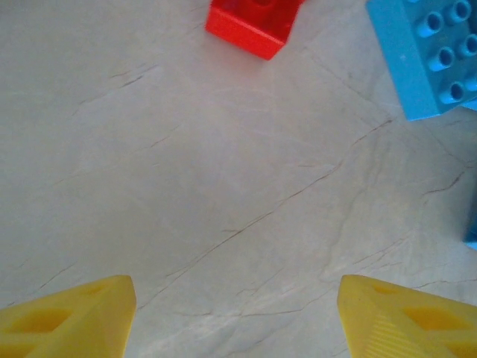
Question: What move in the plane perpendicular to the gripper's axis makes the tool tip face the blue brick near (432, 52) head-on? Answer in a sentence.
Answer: The gripper is lined up with the blue brick near (432, 52) once it moves 8.9cm to the right and 6.7cm up.

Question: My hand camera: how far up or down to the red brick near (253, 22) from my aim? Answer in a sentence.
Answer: The TCP, moving up or down in the tool frame to center on the red brick near (253, 22), needs to go 7.7cm up.

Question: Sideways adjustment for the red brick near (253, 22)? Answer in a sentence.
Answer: Lining my fingers up with the red brick near (253, 22) takes a sideways move of 0.7cm to the right.

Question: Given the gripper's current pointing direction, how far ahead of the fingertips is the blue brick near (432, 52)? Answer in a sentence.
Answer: The approach-axis offset between the TCP and the blue brick near (432, 52) is 7.4cm.

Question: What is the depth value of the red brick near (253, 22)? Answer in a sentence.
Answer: The red brick near (253, 22) has a depth from the camera of 10.9cm.

